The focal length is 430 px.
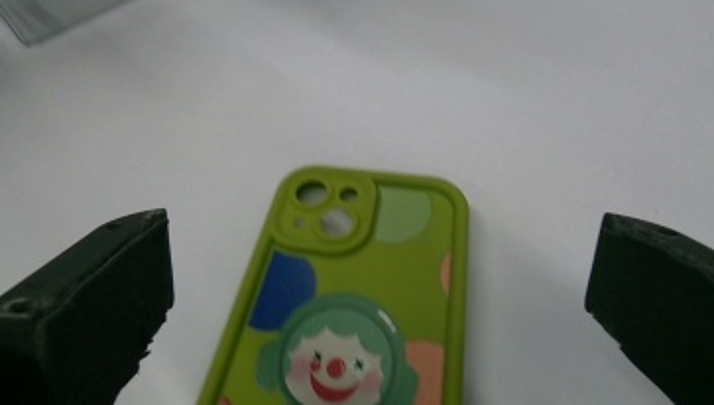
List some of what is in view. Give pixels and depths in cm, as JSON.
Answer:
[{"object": "green case", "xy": [353, 309], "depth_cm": 13.9}]

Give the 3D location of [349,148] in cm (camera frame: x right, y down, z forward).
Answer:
(-0.4, -2.5, 19.7)

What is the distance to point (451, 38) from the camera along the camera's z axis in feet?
0.80

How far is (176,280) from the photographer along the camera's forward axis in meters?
0.16

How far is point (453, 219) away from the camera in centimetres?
15.8

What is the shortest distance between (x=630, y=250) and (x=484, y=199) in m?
0.10

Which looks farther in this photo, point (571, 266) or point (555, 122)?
point (555, 122)

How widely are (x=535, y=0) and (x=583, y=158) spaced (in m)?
0.13

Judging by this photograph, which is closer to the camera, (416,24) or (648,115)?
(648,115)

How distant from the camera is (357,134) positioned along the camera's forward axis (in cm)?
20.3

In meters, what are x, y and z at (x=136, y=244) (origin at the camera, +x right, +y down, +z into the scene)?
(-0.039, 0.008, 0.074)

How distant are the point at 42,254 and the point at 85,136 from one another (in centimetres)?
7.3

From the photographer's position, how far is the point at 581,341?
0.14 meters

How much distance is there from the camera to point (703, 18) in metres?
0.24

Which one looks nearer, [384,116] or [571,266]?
[571,266]

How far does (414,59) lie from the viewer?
23.5 cm

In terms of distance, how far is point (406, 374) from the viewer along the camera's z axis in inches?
4.97

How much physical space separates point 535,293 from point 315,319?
0.08 metres
